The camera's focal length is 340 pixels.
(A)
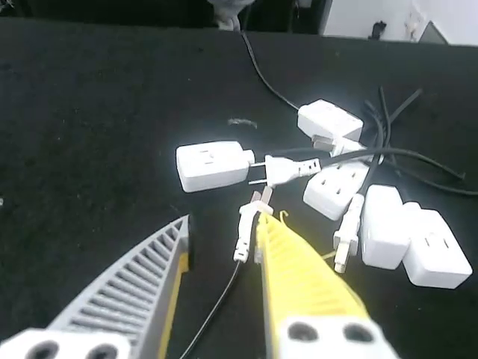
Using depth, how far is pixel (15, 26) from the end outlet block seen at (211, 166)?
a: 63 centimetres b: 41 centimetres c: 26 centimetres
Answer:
b
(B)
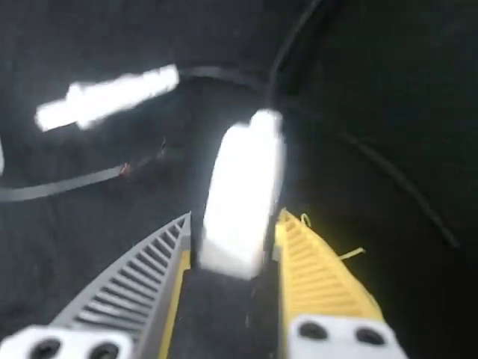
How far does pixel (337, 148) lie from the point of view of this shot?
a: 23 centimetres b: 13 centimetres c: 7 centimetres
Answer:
b
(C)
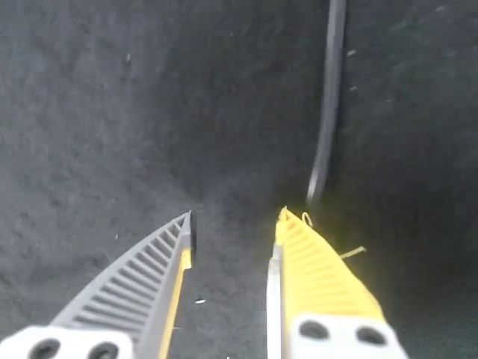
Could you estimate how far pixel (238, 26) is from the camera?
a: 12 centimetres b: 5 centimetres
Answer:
a
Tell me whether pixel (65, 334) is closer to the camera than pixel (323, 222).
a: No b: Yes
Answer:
b
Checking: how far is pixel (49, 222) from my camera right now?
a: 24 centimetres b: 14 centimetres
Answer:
b
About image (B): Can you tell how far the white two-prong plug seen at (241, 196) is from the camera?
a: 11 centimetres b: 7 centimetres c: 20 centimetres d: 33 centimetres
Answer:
a
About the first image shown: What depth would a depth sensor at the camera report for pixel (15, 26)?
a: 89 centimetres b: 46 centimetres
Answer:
b
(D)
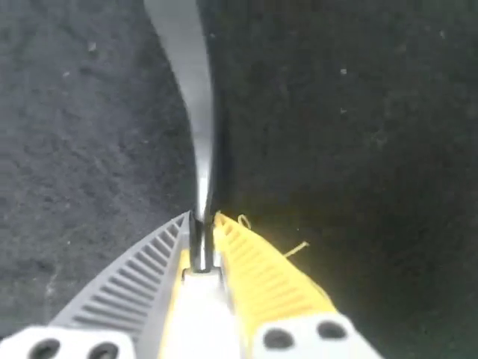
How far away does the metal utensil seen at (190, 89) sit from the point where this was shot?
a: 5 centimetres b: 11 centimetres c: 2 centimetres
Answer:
b
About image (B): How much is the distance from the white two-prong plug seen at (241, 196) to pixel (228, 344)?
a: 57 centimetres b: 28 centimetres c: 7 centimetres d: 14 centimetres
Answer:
c
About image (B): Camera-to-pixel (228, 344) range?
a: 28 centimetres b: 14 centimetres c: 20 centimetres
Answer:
b
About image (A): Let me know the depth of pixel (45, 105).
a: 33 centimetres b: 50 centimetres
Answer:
a
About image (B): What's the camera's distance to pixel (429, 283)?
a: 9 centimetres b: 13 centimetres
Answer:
b
